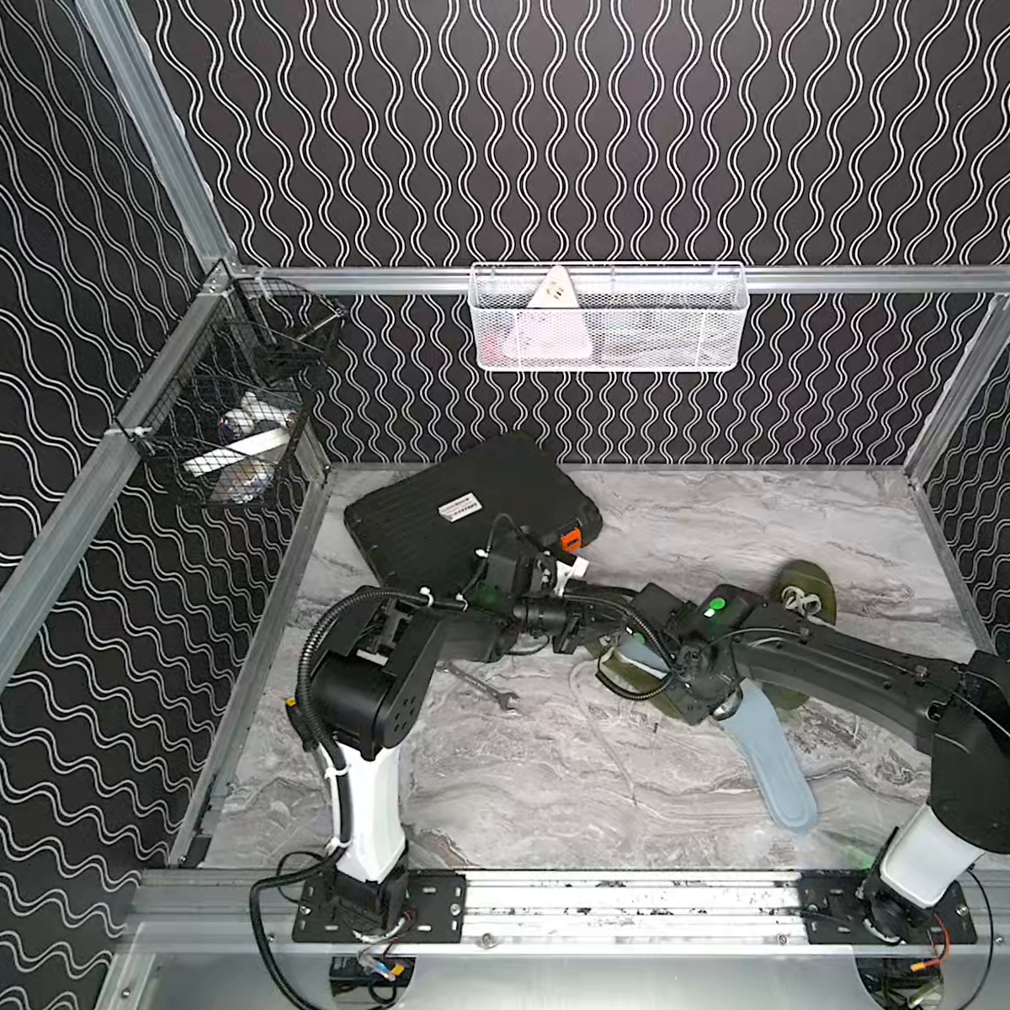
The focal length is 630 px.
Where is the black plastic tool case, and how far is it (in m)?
(434, 526), 1.058 m
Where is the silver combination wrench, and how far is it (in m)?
(504, 697), 0.931 m
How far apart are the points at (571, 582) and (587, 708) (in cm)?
19.7
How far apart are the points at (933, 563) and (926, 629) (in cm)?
14.7
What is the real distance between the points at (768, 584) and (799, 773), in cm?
32.7
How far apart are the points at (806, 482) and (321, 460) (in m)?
0.95
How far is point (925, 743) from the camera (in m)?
0.47
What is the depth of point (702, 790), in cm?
85.4
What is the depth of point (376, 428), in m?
1.21
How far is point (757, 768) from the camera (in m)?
0.86
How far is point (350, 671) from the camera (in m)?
0.54
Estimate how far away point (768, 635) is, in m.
0.56
